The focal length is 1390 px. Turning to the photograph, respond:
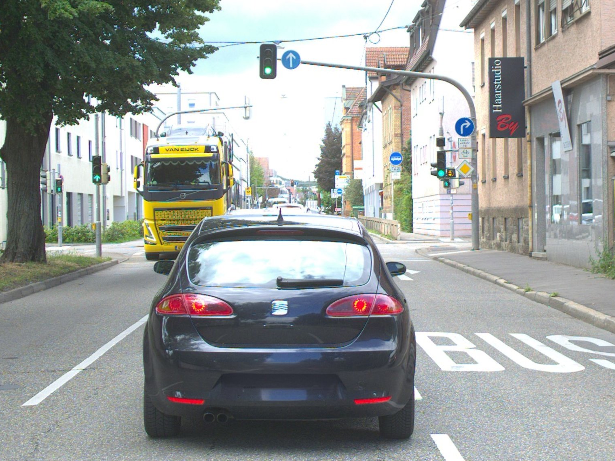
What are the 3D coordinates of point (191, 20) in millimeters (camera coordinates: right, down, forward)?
(-2740, -4912, 32644)

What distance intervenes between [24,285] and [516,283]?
922 centimetres

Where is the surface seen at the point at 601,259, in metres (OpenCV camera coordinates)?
(5.93, 0.58, 27.94)

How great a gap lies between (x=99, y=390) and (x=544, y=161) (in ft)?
79.1

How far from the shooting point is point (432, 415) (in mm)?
10038

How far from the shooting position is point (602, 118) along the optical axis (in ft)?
90.5

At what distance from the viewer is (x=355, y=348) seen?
8.20 m

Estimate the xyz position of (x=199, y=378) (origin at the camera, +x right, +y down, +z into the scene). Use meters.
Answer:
(-0.64, 0.87, 8.21)

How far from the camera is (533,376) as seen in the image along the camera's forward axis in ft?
41.0

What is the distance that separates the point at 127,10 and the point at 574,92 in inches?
411

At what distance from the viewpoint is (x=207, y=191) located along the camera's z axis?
135 feet

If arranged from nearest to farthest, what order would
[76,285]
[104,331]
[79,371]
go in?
[79,371] → [104,331] → [76,285]

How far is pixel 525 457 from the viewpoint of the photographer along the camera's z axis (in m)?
8.50

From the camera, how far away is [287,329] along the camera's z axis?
321 inches

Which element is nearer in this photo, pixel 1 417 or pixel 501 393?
pixel 1 417

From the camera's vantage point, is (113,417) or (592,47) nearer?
(113,417)

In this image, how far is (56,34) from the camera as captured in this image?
95.2ft

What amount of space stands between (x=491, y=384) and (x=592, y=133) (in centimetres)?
1783

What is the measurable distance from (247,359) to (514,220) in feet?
105

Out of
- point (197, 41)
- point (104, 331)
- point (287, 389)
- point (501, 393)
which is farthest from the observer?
point (197, 41)

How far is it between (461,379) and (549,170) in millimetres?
22162

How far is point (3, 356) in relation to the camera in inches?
576
